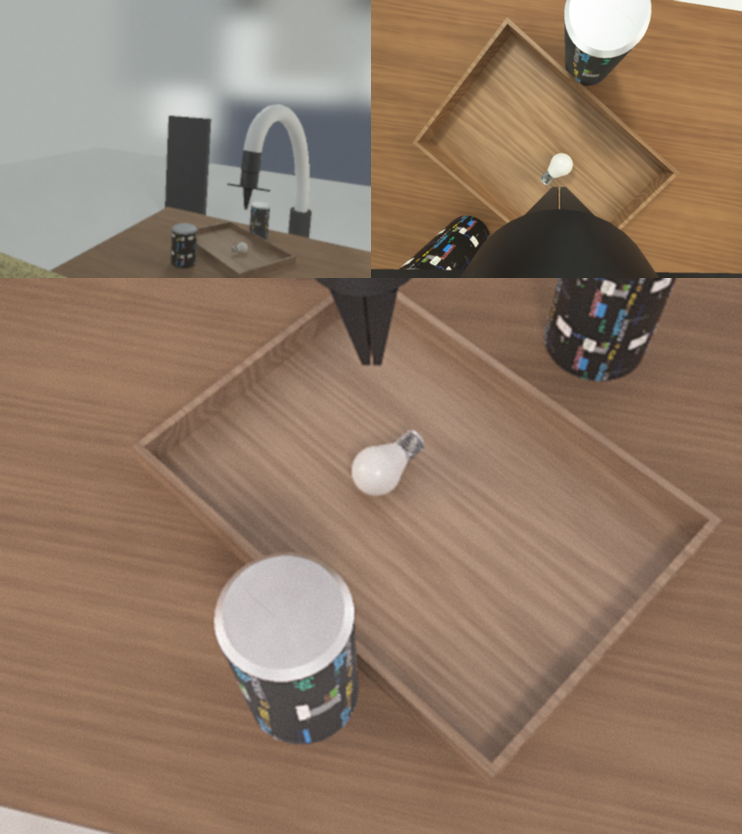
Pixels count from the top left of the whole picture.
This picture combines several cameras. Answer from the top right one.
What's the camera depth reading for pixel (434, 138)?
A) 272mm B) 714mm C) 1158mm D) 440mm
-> A
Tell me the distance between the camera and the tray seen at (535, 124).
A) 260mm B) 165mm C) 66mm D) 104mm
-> A
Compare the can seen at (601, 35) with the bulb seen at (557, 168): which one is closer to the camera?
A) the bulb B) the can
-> B
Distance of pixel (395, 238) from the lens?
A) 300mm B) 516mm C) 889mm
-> A
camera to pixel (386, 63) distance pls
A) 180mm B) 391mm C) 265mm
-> C
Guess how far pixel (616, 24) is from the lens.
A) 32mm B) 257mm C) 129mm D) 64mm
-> C
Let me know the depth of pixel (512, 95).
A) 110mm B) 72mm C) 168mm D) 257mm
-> D
